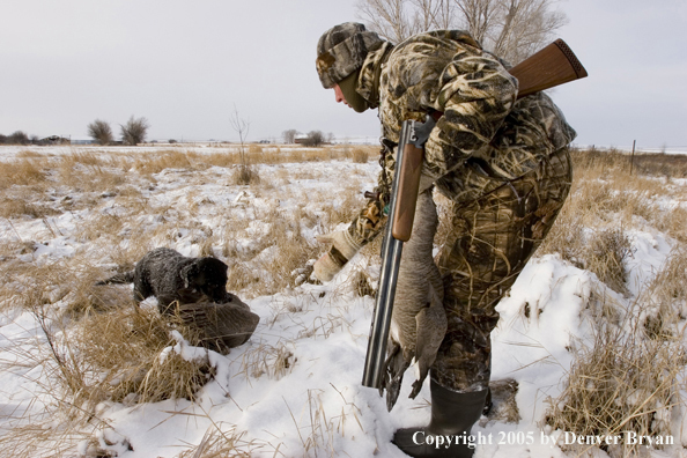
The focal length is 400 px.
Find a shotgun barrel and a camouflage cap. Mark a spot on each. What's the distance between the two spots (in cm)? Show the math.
Shotgun barrel: pixel (394, 241), depth ≈ 100.2 cm
Camouflage cap: pixel (344, 51), depth ≈ 119.5 cm
Gap across the image ≈ 57.4 cm
Depth gap = 119.5 - 100.2 = 19.3 cm
Total distance = sqrt(gap across the image^2 + depth gap^2) = sqrt(57.4^2 + 19.3^2) = 60.6 cm
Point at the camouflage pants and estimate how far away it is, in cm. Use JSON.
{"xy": [490, 265], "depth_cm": 107.1}
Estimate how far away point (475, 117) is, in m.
0.855
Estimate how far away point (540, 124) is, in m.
0.964
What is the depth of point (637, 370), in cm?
117.6
